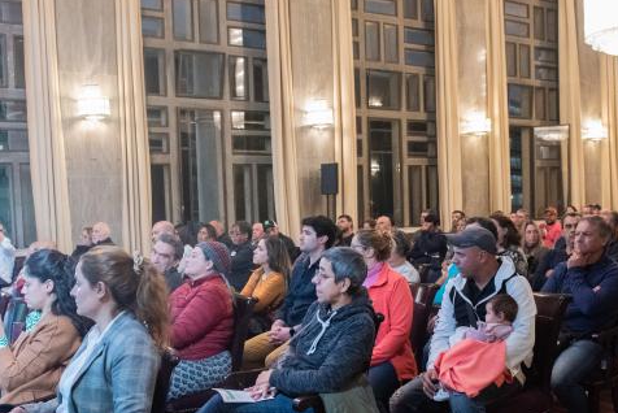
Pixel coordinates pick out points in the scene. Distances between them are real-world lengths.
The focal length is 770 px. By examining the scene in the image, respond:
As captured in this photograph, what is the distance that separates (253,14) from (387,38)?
2357 mm

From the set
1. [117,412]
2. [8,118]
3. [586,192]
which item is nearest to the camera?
[117,412]

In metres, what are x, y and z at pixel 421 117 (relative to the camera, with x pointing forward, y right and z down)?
(12.55, 1.82, -1.43)

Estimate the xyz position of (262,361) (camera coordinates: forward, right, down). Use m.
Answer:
(4.73, -0.29, 0.97)

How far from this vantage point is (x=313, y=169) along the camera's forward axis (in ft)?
36.0

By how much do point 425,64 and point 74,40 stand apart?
5.75 metres

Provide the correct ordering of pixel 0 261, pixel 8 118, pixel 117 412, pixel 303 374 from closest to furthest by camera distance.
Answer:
1. pixel 117 412
2. pixel 303 374
3. pixel 0 261
4. pixel 8 118

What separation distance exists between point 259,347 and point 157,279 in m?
2.43

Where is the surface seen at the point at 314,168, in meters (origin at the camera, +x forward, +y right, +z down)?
(11.00, 0.08, -0.54)

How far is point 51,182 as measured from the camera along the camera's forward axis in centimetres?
906

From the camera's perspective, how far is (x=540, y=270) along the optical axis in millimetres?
5882

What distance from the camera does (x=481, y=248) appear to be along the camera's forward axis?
3362mm

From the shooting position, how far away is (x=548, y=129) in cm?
1353

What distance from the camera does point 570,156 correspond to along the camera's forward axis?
45.5ft

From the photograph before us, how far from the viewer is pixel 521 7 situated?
13.8 m

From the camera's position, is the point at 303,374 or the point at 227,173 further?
the point at 227,173

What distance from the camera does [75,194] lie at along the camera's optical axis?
30.2ft

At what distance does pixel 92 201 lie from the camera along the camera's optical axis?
9.29 metres

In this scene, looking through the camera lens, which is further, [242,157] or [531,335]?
[242,157]

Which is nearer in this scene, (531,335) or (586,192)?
(531,335)

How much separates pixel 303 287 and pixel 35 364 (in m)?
2.10

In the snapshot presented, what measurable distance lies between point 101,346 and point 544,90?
13084 mm

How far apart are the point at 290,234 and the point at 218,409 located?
310 inches
